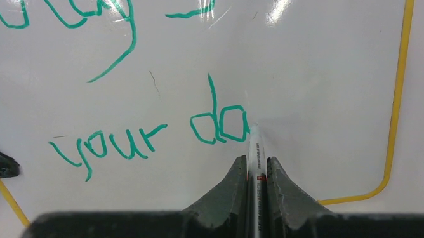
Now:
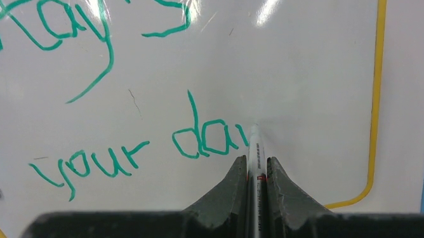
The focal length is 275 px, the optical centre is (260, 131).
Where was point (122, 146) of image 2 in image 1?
[140, 129]
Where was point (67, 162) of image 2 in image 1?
[85, 141]
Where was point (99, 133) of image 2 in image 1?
[118, 114]
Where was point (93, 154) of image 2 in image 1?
[111, 135]
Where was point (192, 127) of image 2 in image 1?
[210, 112]
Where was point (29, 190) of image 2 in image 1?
[48, 168]
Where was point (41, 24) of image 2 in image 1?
[67, 1]
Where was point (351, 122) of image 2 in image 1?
[371, 114]
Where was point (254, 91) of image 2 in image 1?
[275, 78]
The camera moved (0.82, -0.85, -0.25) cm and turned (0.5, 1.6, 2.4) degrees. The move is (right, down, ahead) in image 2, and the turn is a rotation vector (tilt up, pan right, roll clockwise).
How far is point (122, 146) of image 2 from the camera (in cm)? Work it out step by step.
Match in image 1: (140, 129)
Lens distortion: small
Without the rotation = (140, 129) rotated by (-0.5, -1.6, -2.4) degrees = (131, 137)
Parallax in x = 131 - 122 = 9 px, too small to triangulate
Estimated depth ≈ 22.5 cm
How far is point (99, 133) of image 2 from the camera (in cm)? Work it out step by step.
Match in image 1: (118, 114)
Lens distortion: small
Without the rotation = (118, 114) rotated by (-0.5, -1.6, -2.4) degrees = (108, 122)
Parallax in y = 122 - 133 = -11 px
Pixels from centre = 122 - 131 = -9 px
Depth = (focal length * move down - pixels from centre * move ahead) / parallax = (275 * (-0.85) - (-9) * (-0.25)) / (-11) = (-233.75 - 2.25) / (-11) = -236 / (-11) = 21.5 cm
